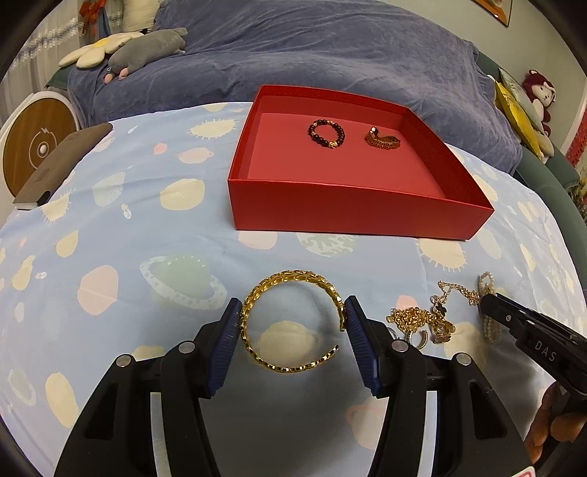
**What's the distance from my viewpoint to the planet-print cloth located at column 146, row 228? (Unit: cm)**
16.4 cm.

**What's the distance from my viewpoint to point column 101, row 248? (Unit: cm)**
14.6 cm.

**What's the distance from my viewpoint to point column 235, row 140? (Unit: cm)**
25.1 cm.

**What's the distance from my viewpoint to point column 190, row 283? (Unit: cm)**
14.4 cm.

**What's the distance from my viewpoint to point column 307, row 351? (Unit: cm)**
12.8 cm.

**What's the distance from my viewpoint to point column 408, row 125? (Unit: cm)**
29.5 cm.

